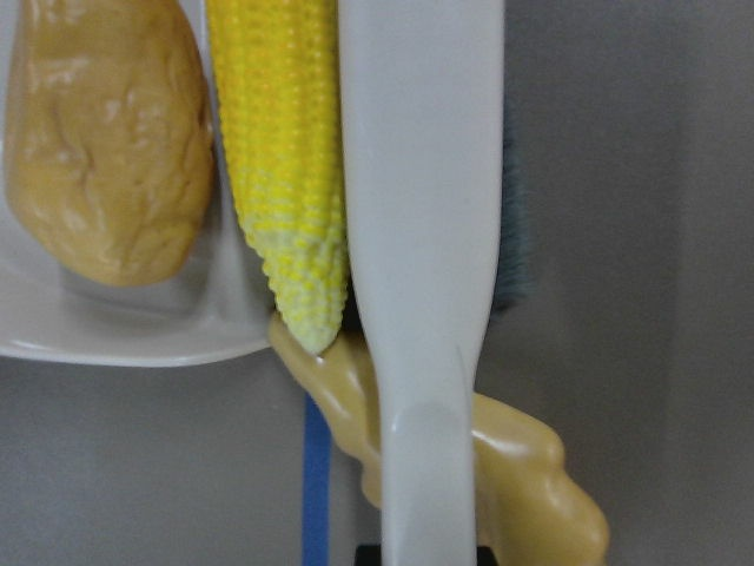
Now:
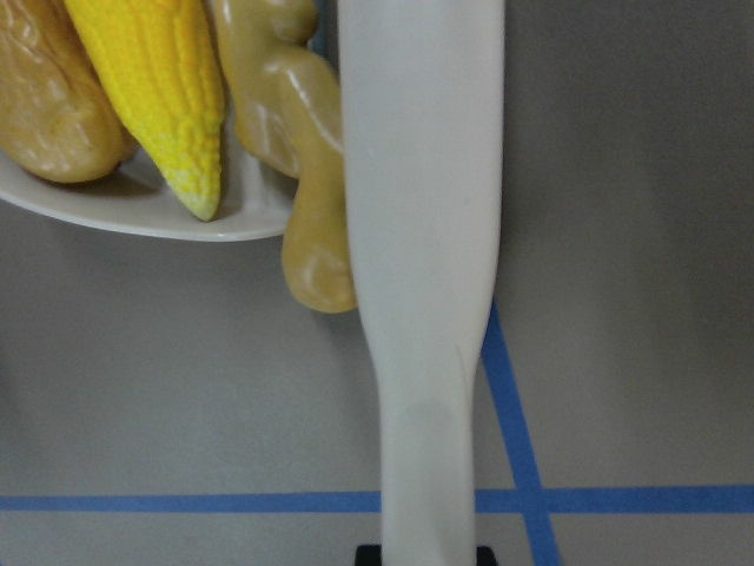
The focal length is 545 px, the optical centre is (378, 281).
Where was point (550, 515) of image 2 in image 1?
out of view
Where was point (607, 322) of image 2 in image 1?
hidden
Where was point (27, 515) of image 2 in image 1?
out of view
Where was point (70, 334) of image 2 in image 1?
out of view
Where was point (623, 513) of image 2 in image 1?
out of view
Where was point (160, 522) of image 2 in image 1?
out of view
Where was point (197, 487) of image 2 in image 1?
out of view
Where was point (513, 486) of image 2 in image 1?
out of view
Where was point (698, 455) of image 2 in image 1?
out of view
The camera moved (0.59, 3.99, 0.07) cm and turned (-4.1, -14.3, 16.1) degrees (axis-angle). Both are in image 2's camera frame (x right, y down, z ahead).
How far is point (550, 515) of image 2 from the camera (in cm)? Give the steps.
Same point in image 1: out of view, so can't triangulate
Depth by eye: about 20.3 cm
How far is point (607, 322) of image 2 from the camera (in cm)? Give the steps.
Same point in image 1: hidden, so can't triangulate
Depth by eye: about 18.0 cm
